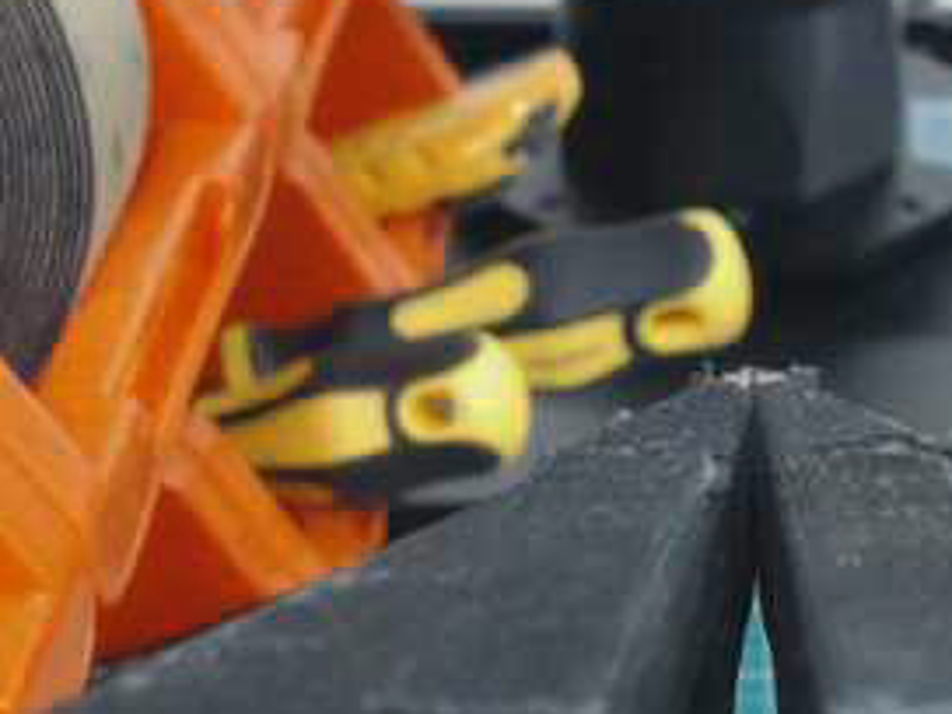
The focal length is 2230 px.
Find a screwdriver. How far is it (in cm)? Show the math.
Position in the image: (593, 299)
Edges: (223, 361), (749, 282)
Size in pixels = √((749 - 223)² + (361 - 282)²) = 532 px
True size ≈ 9.5 cm
Depth = focal length · true size / size in pixels = 2230 · 9.5 / 532 = 39.8 cm
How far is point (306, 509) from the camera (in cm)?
38.6
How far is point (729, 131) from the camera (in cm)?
72.7
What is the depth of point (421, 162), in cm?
47.0
